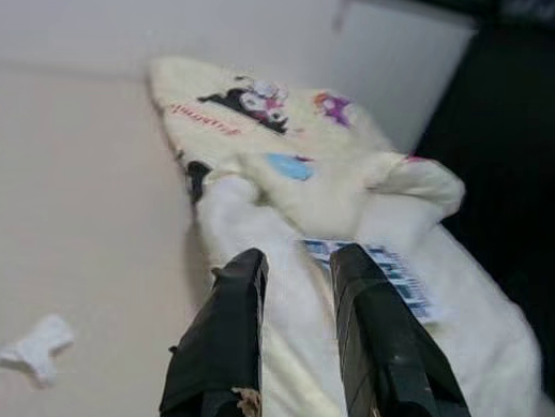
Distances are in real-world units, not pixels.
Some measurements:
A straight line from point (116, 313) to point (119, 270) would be 7.0 centimetres long.
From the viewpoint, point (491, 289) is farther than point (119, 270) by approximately 22.4 centimetres.
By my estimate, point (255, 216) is 61.3 centimetres from the camera.
